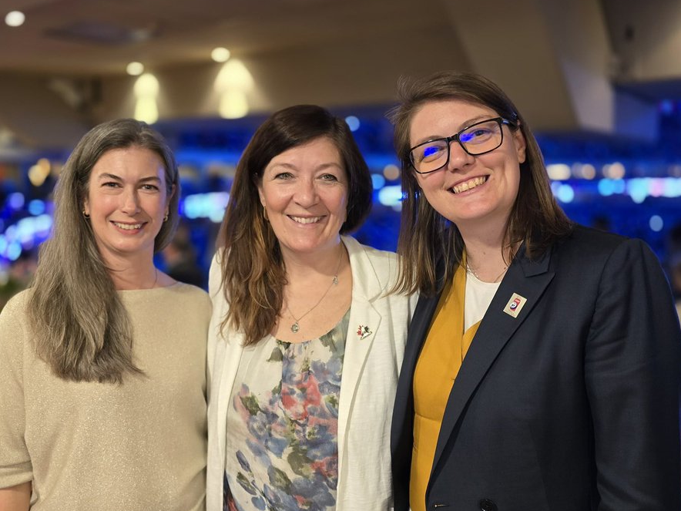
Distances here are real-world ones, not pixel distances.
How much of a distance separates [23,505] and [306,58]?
6.16 m

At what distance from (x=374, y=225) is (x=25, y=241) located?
21.6 feet

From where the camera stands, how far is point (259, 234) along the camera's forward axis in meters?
1.84

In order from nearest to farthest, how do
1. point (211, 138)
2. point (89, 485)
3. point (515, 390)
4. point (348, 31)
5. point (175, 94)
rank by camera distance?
point (515, 390)
point (89, 485)
point (348, 31)
point (175, 94)
point (211, 138)

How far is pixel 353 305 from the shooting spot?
1.64 m

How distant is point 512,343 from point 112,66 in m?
8.16

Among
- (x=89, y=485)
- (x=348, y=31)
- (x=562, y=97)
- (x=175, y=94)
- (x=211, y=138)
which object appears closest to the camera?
(x=89, y=485)

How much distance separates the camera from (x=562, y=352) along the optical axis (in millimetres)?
1284

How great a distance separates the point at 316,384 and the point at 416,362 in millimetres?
248

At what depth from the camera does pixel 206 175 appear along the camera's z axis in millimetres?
10752

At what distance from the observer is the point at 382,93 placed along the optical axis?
21.8 ft

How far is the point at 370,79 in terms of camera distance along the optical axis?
22.0ft

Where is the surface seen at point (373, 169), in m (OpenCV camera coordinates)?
(0.38, -1.01, 8.28)

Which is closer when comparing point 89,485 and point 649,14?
point 89,485

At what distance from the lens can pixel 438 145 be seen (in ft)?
4.65

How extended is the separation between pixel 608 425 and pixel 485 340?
0.85ft

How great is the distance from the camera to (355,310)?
1628 millimetres

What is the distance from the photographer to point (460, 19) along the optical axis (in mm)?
4610

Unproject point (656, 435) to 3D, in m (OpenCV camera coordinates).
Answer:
(0.55, 0.31, 1.24)

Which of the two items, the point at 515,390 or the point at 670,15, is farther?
the point at 670,15

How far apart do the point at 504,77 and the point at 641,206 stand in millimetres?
2633

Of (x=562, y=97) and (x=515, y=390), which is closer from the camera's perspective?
(x=515, y=390)

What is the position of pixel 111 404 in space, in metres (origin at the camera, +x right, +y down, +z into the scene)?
(-0.52, 0.34, 1.56)
